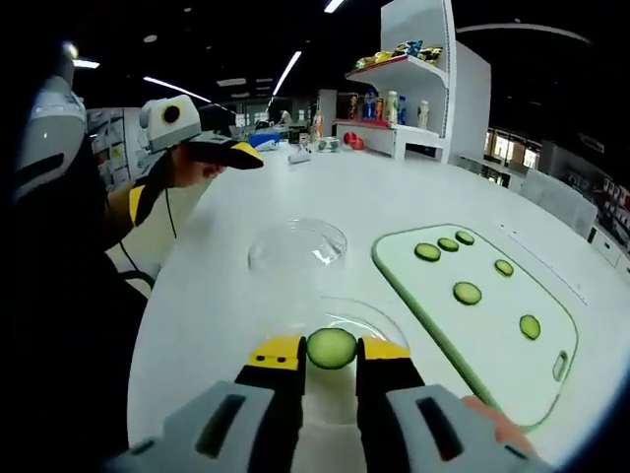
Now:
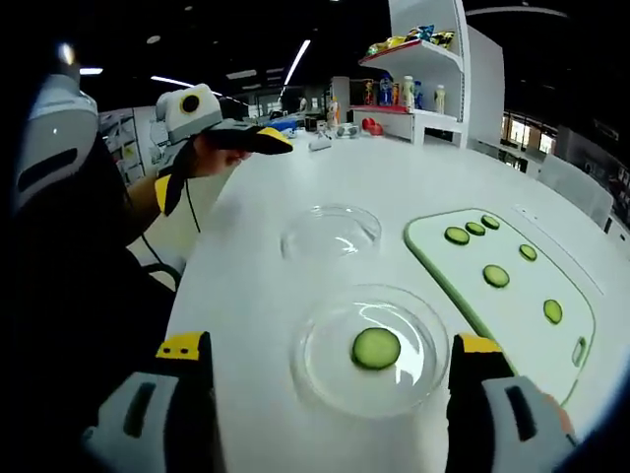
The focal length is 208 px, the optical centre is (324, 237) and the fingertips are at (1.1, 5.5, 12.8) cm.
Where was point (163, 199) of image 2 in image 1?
[135, 210]
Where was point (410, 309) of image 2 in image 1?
[373, 324]
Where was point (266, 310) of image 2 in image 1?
[228, 321]
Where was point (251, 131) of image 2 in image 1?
[226, 145]
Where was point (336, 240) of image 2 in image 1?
[302, 254]
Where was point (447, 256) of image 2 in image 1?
[415, 273]
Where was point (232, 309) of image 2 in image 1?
[197, 319]
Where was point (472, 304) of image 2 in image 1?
[439, 321]
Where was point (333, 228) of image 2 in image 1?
[299, 242]
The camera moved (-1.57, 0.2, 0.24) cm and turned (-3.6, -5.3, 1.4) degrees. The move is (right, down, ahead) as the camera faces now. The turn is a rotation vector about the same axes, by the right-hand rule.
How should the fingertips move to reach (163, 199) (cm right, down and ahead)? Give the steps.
Same point in image 1: (135, 210)
Lens distortion: too large to triangulate
Depth ≈ 13.7 cm
Right of the camera ≈ -13.8 cm
Down from the camera ≈ -3.3 cm
Offset = (right, down, depth) - fingertips = (-13.8, -3.3, 13.7) - (1.1, 5.5, 12.8) = (-14.9, -8.8, 0.9) cm
Between the fingers? no
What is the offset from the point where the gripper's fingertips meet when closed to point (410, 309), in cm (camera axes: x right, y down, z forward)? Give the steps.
Same point in image 1: (373, 324)
Lens distortion: too large to triangulate
Depth ≈ 15.2 cm
Right of the camera ≈ 7.1 cm
Down from the camera ≈ 5.9 cm
Offset = (right, down, depth) - fingertips = (7.1, 5.9, 15.2) - (1.1, 5.5, 12.8) = (6.0, 0.4, 2.4) cm
Between the fingers? no
